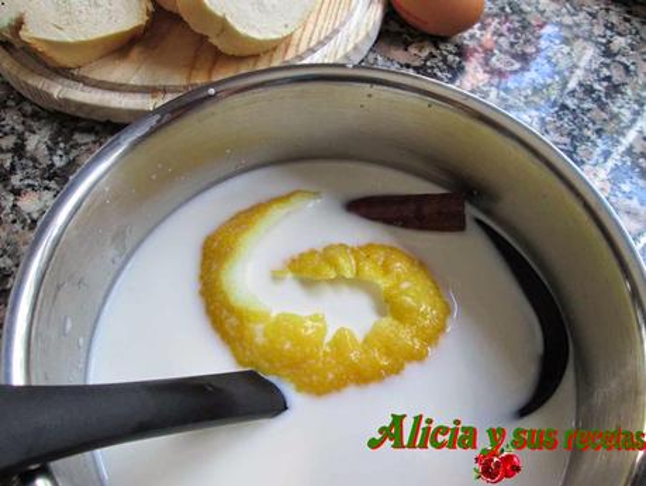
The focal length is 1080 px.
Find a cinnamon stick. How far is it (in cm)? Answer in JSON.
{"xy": [414, 210], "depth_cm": 41.8}
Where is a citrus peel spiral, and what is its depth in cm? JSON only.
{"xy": [307, 334], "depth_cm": 37.8}
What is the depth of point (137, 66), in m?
0.443
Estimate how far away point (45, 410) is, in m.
0.287
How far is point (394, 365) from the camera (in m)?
0.378
